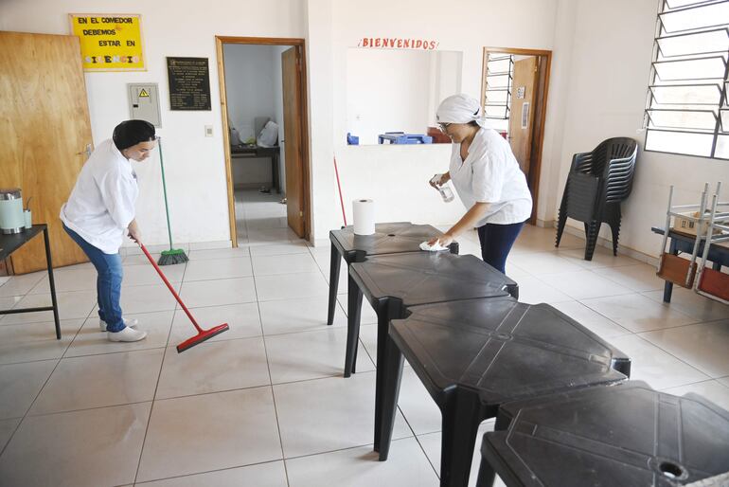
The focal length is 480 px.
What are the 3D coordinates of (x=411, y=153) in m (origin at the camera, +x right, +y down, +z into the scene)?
(0.54, -1.05, 5.55)

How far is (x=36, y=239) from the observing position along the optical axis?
14.2 feet

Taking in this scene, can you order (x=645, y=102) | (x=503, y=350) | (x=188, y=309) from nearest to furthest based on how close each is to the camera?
(x=503, y=350) → (x=188, y=309) → (x=645, y=102)

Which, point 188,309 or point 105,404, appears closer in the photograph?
point 105,404

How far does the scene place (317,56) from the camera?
4.75m

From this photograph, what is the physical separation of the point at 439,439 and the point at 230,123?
24.7 feet

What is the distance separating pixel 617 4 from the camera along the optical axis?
4828mm

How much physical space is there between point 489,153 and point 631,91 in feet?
10.6

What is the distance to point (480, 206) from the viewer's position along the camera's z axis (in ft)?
7.97

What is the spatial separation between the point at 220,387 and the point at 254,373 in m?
0.20

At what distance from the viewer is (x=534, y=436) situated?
103cm

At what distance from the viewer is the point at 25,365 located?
9.15ft

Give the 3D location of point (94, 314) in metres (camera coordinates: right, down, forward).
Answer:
(-1.97, 0.51, 3.49)

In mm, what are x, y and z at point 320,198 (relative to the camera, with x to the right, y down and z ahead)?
(-468, -478, 5090)

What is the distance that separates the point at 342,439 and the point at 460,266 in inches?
37.2

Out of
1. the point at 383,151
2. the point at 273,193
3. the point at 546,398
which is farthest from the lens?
the point at 273,193

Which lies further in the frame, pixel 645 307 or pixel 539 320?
pixel 645 307

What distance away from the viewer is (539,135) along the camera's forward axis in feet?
19.3

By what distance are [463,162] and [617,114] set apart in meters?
3.18

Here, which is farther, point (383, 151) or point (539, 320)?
point (383, 151)

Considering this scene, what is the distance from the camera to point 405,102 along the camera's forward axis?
7.51 meters

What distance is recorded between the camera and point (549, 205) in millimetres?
5938

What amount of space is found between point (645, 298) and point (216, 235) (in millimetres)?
4055
